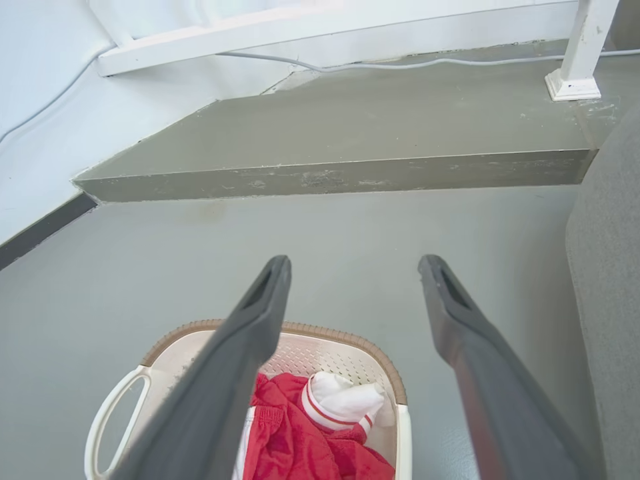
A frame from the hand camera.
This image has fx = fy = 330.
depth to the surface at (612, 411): 0.217m
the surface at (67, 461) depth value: 0.453m
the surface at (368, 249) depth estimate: 0.503m
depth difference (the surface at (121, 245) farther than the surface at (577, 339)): 0.326m
